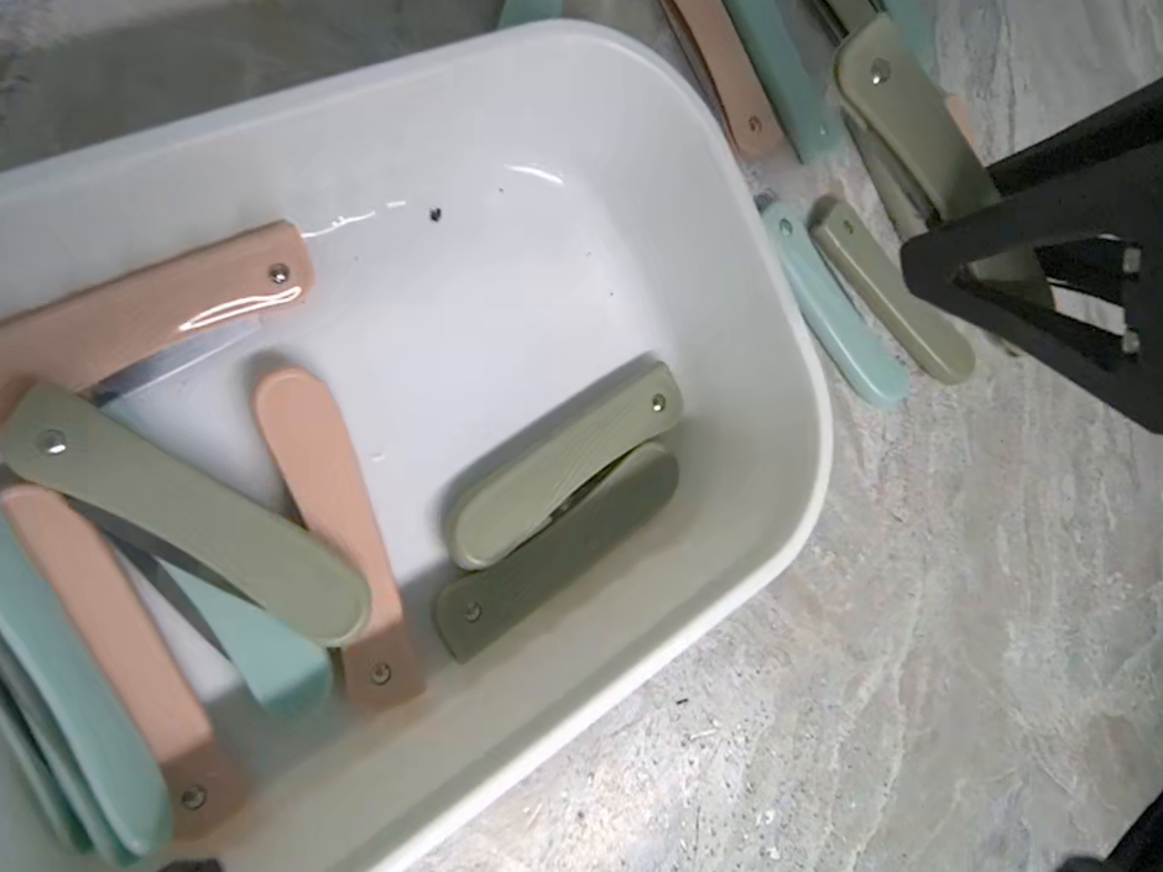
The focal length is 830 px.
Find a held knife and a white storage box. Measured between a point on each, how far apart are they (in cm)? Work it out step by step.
Held knife: at (908, 106), depth ~ 24.2 cm
White storage box: at (791, 390), depth ~ 26.9 cm
Gap in the image plane ~ 8.1 cm
Depth gap = 26.9 - 24.2 = 2.7 cm
Distance = sqrt(gap in the image plane**2 + depth gap**2) = sqrt(8.1**2 + 2.7**2) = 8.5 cm
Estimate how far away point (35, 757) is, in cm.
19.6
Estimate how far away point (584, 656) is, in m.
0.236
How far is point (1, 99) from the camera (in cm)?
22.5
